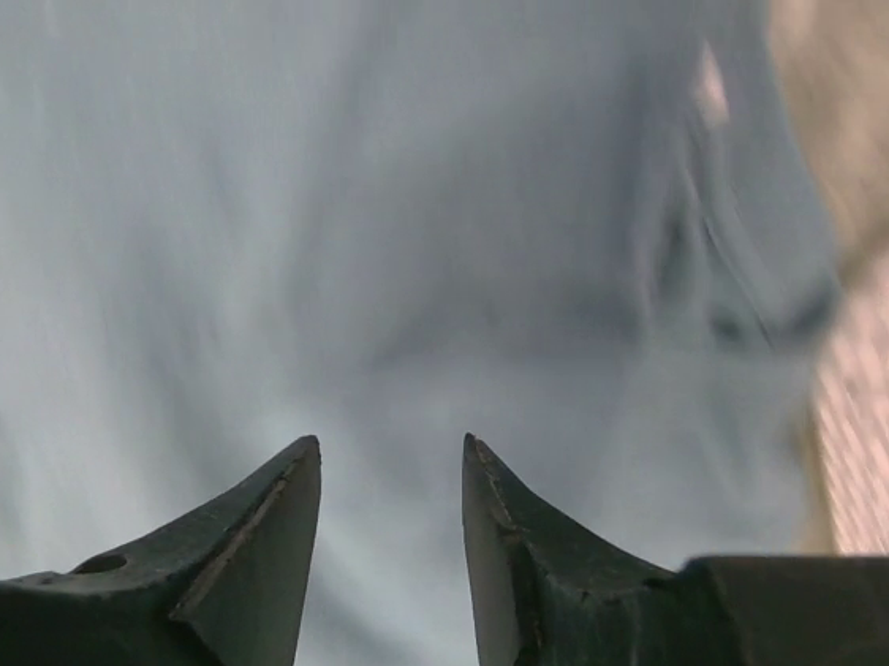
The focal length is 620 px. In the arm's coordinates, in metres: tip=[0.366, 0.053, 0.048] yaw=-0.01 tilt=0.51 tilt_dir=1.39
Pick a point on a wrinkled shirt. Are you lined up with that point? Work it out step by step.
Wrinkled shirt: pixel (203, 233)
Where the gripper would land: (382, 392)
Error right in the image ≈ -0.046 m
Error up in the image ≈ 0.048 m
Image right, in the arm's axes = (cos(yaw), sin(yaw)) = (cos(-0.01), sin(-0.01)) = (1.000, -0.010)
Image up, in the arm's axes = (-sin(yaw), cos(yaw)) = (0.010, 1.000)
Move = error right × image right + error up × image up = -0.046 × (1.000, -0.010) + 0.048 × (0.010, 1.000) = (-0.046, 0.048) m
New position = tip + move = (0.366, 0.053) + (-0.046, 0.048) = (0.320, 0.101) m
Distance to move = √((-0.046)² + 0.048²) = 0.066 m
Lined up (within 0.02 m)? 0.066 ≥ 0.02, so no
